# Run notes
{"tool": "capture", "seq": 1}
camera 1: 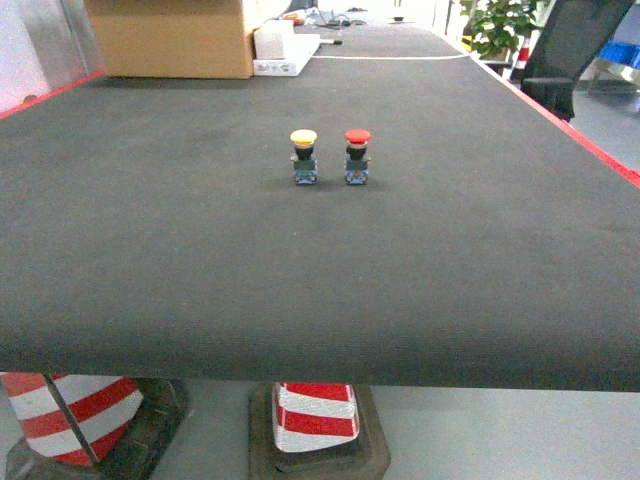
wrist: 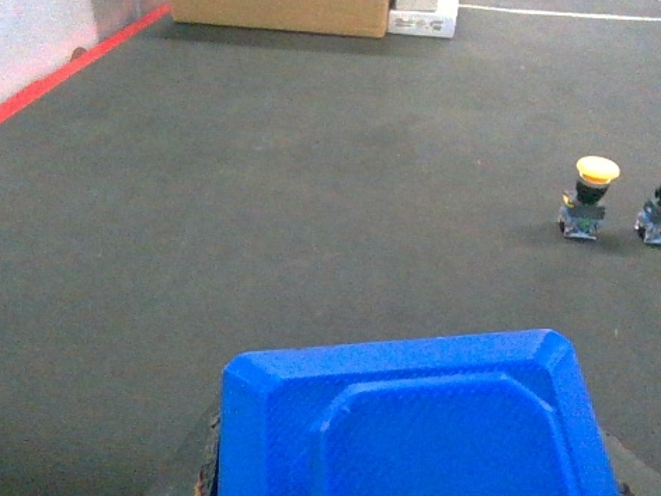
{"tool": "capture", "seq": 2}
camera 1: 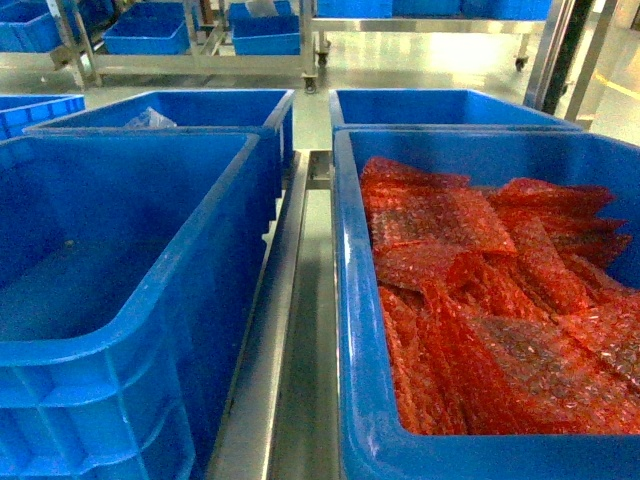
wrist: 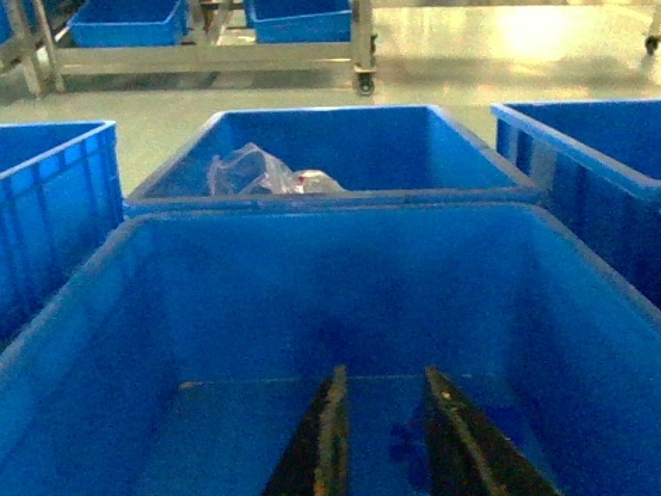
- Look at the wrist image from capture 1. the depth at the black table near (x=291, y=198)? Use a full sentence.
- The black table near (x=291, y=198) sits 63.5 cm from the camera.
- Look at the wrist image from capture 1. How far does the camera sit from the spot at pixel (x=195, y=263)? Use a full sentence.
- The z-distance from the camera to the spot at pixel (x=195, y=263) is 53.3 cm.
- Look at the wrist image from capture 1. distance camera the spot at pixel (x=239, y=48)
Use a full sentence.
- The camera is separated from the spot at pixel (x=239, y=48) by 109.2 cm.
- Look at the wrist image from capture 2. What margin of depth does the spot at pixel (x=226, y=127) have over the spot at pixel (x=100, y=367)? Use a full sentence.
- The depth offset of the spot at pixel (x=226, y=127) relative to the spot at pixel (x=100, y=367) is 53.0 cm.
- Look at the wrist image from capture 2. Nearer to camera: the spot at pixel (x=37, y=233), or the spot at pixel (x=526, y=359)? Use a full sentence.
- Of the spot at pixel (x=37, y=233) and the spot at pixel (x=526, y=359), the camera is closer to the spot at pixel (x=526, y=359).
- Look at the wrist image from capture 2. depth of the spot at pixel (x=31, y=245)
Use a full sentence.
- From the lens, the spot at pixel (x=31, y=245) is about 63.4 cm away.
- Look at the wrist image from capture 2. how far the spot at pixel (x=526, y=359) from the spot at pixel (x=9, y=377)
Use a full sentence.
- Taking depth into account, the spot at pixel (x=526, y=359) and the spot at pixel (x=9, y=377) are 34.1 cm apart.
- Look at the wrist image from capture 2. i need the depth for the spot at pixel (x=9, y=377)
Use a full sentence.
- Seen from the camera, the spot at pixel (x=9, y=377) lies at a depth of 24.7 cm.
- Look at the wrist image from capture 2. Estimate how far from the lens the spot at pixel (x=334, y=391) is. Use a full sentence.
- The spot at pixel (x=334, y=391) sits 9.2 cm from the camera.
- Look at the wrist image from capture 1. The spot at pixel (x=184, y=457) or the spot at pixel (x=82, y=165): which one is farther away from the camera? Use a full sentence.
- Comparing the spot at pixel (x=184, y=457) with the spot at pixel (x=82, y=165), the object at greater depth is the spot at pixel (x=82, y=165).
